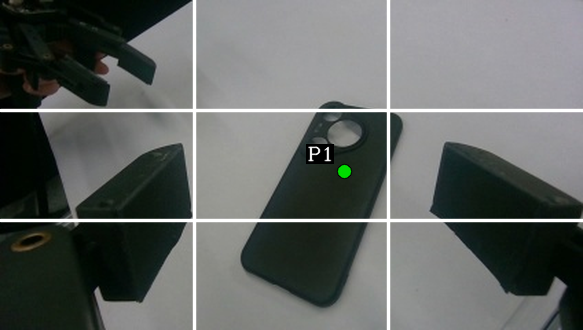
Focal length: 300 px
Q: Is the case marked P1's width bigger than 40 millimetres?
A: Yep.
